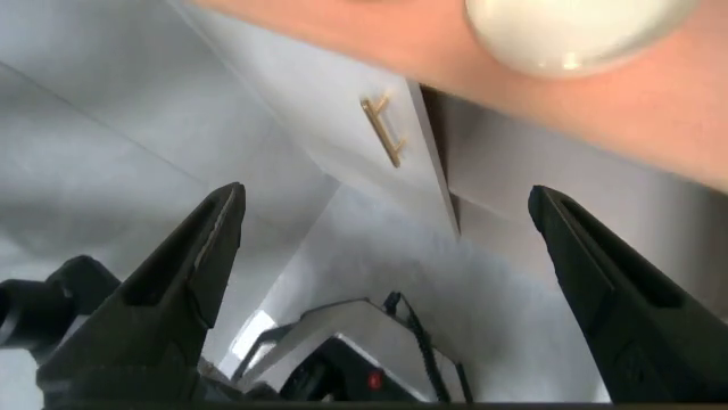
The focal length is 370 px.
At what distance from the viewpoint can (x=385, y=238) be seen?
1.032 m

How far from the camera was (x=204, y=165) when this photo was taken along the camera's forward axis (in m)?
0.717

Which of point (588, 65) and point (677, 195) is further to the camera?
point (677, 195)

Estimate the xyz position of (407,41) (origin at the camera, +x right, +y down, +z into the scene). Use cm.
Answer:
(3.3, -12.5, 29.0)

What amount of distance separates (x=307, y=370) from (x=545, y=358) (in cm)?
50.8

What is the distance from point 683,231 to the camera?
486mm

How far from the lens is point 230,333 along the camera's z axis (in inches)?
42.22

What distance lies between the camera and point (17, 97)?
46.1cm

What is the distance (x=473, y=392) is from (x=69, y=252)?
84.6 centimetres

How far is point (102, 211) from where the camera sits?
61.3 centimetres

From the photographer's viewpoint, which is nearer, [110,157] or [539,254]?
[110,157]

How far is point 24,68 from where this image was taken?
0.453 meters

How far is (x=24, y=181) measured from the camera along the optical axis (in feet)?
1.671

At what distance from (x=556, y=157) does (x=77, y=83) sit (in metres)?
0.691

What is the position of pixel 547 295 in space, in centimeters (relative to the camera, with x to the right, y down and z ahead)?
(40.4, 20.5, 82.7)

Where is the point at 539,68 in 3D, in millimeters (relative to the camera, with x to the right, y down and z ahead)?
(116, -89, 248)

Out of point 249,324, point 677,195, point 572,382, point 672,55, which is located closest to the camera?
point 672,55

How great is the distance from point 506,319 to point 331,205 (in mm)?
562

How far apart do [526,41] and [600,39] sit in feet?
0.142

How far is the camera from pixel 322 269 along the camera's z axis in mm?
1091

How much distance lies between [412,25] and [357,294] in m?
0.837

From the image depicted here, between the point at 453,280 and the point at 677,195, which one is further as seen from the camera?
the point at 453,280

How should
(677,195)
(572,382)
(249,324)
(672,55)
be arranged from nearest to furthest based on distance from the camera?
(672,55), (677,195), (572,382), (249,324)
